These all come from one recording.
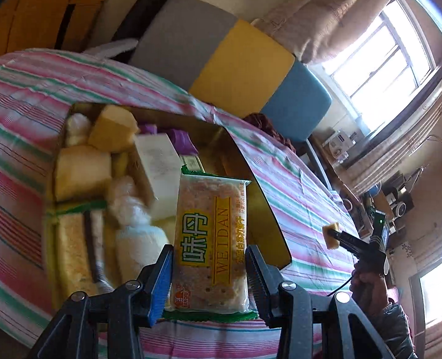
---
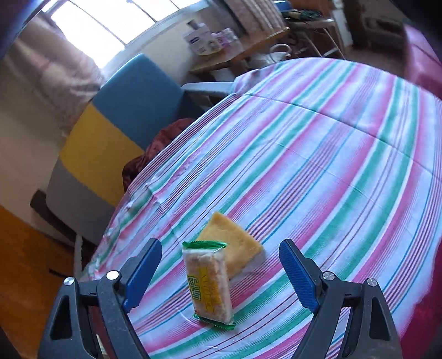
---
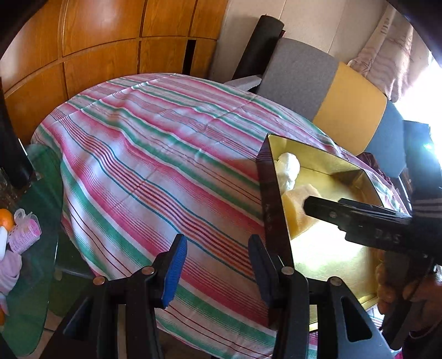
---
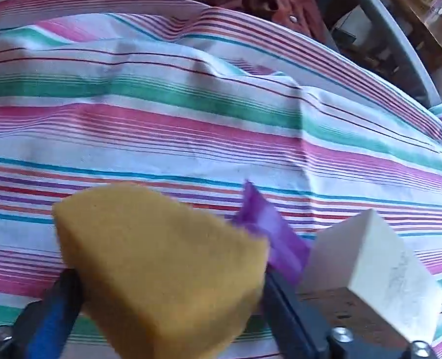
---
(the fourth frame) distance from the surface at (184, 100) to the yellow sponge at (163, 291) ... 13 cm
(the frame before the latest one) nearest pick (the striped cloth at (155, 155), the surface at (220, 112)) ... The striped cloth at (155, 155)
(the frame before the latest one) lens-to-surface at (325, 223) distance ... 23 cm
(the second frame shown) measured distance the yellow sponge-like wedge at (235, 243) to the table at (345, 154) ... 19 cm
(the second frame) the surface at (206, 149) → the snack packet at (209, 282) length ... 26 cm
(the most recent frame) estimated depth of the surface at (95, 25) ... 18 cm
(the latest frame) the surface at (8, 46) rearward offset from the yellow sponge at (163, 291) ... 6 cm
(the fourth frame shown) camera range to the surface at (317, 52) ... 25 cm
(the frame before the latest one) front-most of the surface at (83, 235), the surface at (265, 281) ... The surface at (265, 281)
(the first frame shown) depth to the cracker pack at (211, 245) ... 11 cm
